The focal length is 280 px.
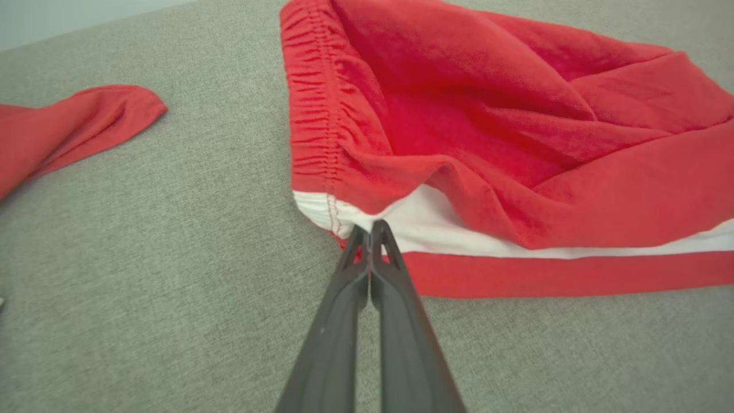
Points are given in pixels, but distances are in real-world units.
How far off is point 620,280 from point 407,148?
12.9cm

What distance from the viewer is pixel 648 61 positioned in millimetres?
142

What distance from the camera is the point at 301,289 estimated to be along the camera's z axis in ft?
0.415

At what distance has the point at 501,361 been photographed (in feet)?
0.409

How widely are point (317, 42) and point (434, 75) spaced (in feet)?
0.162

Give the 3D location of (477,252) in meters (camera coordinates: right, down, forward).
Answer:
(0.047, 0.023, 0.117)

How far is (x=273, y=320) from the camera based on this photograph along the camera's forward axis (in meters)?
0.121

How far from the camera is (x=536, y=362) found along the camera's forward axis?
0.127 meters

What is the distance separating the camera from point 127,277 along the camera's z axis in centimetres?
12.4

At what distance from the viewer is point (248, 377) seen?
11.3 cm

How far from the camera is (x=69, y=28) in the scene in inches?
9.27

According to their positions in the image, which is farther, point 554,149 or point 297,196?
point 554,149

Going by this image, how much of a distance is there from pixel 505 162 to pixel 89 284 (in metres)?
0.205

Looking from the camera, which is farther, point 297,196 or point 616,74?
point 616,74

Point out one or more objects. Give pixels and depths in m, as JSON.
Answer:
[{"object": "garment", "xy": [487, 114], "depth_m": 0.130}]

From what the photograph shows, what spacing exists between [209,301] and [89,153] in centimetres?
11.2

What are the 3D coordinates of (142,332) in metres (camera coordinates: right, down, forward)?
(-0.095, 0.058, 0.116)

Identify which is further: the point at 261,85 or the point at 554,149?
the point at 261,85
